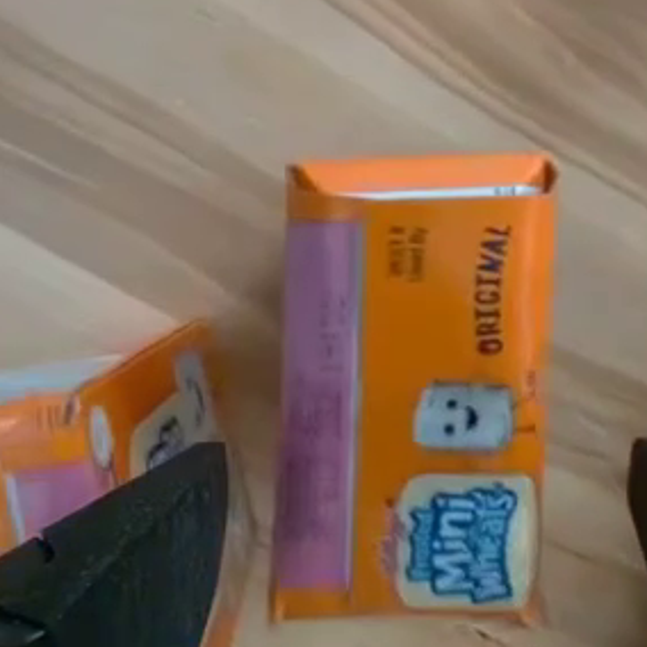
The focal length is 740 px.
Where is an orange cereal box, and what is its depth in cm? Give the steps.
Pixel: (422, 231)
Opposite edges: (404, 612), (422, 159)
Apparent size = √((422 − 404)² + (612 − 159)²) = 453 px
True size ≈ 6.8 cm
Depth = focal length × true size ÷ apparent size = 740 × 6.8 ÷ 453 = 11.1 cm
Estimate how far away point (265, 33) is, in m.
0.218
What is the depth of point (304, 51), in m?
0.219
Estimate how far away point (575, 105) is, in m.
0.225
